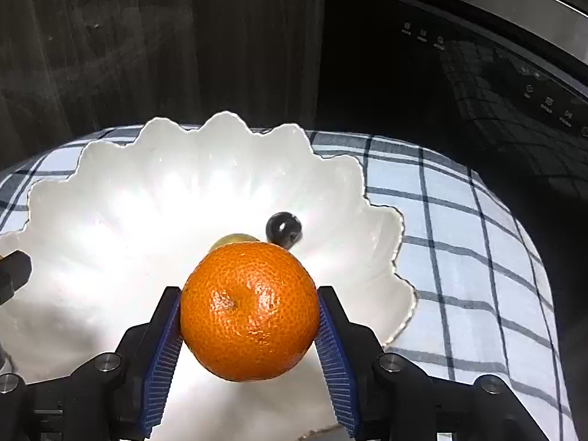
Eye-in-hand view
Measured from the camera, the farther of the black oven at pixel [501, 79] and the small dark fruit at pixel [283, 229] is the black oven.
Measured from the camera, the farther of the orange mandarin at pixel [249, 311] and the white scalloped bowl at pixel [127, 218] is the white scalloped bowl.
